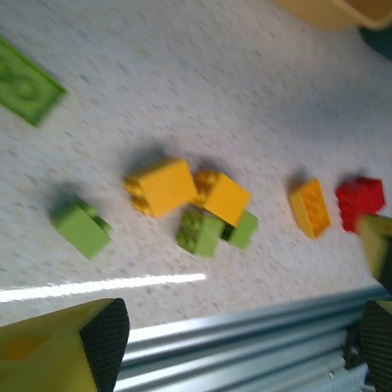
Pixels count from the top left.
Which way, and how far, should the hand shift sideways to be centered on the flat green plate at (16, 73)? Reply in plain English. It's 5.4 in to the left.
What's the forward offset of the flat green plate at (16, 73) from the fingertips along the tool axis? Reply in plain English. Something like 5.2 in.
